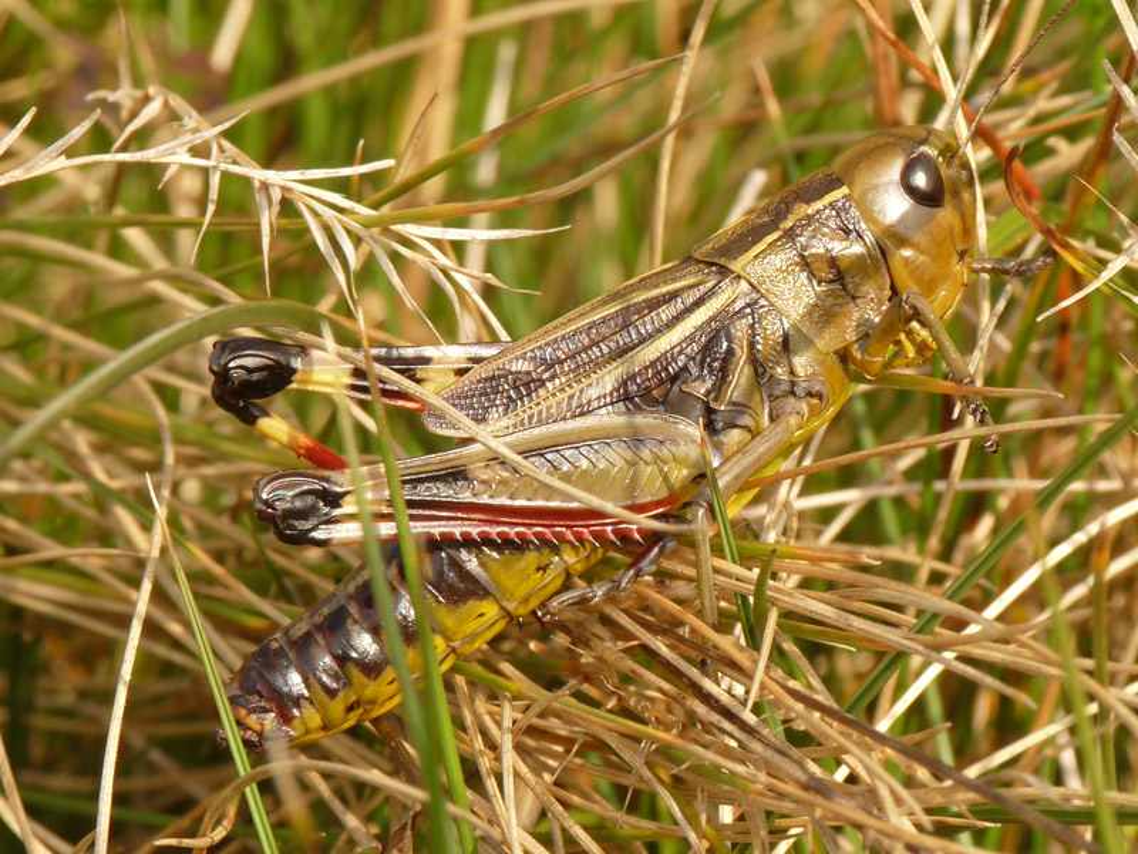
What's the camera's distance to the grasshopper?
About 66 mm from the camera.
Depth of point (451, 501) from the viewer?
63 mm.
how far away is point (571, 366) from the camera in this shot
That's 67 mm.
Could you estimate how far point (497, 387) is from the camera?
It's about 66 mm away.
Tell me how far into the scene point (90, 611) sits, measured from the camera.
About 75 mm from the camera.
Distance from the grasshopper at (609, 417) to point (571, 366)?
It comes to 3 mm.
